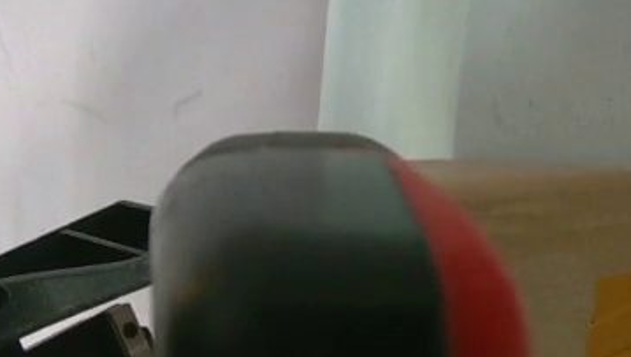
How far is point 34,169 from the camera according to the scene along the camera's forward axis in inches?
28.23

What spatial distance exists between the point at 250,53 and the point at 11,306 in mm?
524

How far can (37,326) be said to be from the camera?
0.731 ft

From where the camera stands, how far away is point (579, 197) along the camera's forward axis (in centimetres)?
22.1

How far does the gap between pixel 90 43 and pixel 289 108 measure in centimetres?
19.6

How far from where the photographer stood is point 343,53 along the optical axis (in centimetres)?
60.4

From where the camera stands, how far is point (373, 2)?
0.530 m

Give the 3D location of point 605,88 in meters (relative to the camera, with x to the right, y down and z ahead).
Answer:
(0.101, -0.031, 0.265)

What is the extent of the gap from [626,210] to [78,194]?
0.604 metres

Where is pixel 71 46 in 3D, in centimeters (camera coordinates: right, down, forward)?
(-22.1, -11.9, 68.4)

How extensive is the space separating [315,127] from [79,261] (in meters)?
0.531

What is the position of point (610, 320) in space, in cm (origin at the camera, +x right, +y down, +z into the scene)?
(8.9, 4.3, 22.6)

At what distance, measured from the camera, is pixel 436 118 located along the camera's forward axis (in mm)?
415

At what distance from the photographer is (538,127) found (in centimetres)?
30.9

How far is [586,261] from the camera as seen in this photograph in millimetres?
222

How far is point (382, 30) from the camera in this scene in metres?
0.511

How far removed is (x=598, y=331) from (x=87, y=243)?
16.1 centimetres

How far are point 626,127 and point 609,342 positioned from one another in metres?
0.073
